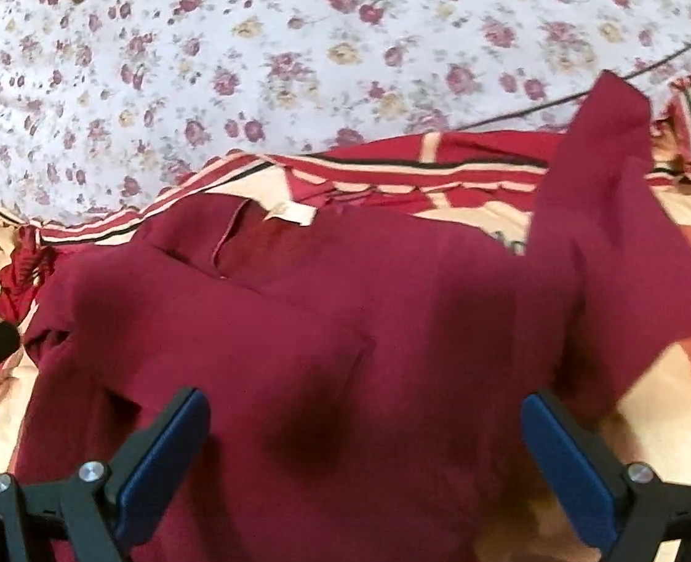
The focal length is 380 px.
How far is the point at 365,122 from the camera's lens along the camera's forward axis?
0.31 meters

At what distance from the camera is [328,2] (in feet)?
0.90

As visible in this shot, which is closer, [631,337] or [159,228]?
[631,337]

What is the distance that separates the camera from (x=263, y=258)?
28.3 cm

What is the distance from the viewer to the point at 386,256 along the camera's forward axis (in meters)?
0.24

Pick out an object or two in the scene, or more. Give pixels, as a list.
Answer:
- shirt (319,435)

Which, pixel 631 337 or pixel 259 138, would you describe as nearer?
pixel 631 337

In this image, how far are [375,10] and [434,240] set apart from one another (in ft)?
0.73

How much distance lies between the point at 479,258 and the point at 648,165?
0.21 m

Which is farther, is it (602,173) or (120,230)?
(120,230)

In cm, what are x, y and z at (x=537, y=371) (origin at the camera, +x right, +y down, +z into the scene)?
(8.0, 3.8, 14.0)

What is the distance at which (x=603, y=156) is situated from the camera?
0.821 feet

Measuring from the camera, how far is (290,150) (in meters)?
0.34

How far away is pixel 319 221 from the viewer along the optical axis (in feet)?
0.98

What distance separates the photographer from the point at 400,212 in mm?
294

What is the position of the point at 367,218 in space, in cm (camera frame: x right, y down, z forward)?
(1.6, -4.7, 28.3)

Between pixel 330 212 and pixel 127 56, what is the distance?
310 mm

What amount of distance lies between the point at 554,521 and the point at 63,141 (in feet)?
2.01
